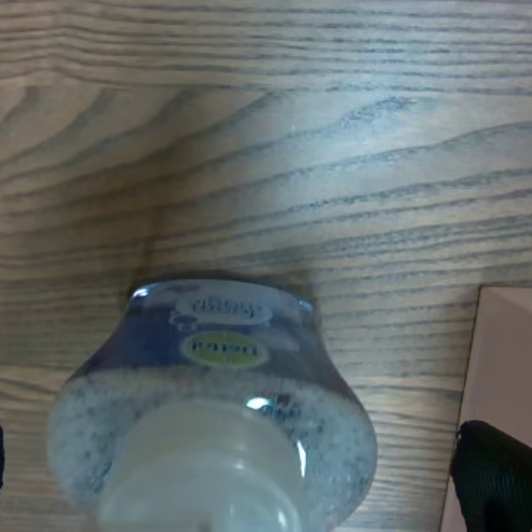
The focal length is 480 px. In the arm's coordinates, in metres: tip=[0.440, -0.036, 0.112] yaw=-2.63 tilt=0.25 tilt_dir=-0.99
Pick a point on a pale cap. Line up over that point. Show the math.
Pale cap: pixel (207, 429)
Going straight down, the gripper lands at: (227, 437)
Offset right in the picture: about -0.003 m
Offset up in the picture: about 0.002 m
Picture right, in the arm's axes = (cos(yaw), sin(yaw)) = (cos(-2.63), sin(-2.63)) = (-0.872, -0.490)
Picture up, in the arm's axes = (-sin(yaw), cos(yaw)) = (0.490, -0.872)
Move = offset right * picture right + offset up * picture up = -0.003 * (-0.872, -0.490) + 0.002 * (0.490, -0.872) = (0.004, 0.000) m
New position = tip + move = (0.440, -0.036) + (0.004, 0.000) = (0.444, -0.036) m
Length of the move = sqrt(0.004^2 + 0.000^2) = 0.004 m
Already lined up (within 0.02 m)? 0.004 < 0.02, so yes
